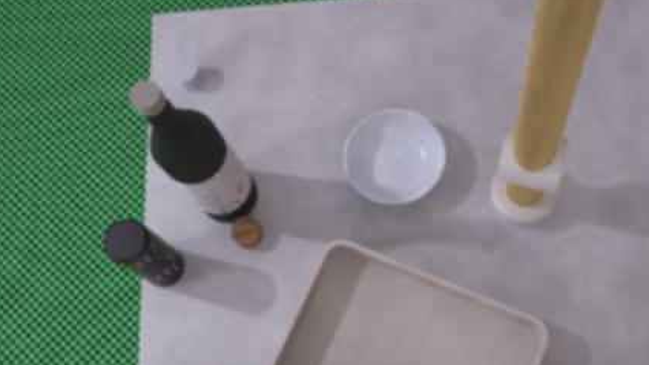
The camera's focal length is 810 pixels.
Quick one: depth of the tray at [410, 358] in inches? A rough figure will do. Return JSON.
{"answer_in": 38}
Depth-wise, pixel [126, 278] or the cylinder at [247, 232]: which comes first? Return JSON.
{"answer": "cylinder at [247, 232]"}
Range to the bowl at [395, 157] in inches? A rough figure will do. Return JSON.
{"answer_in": 42}
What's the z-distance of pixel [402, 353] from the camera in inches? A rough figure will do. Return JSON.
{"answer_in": 38}
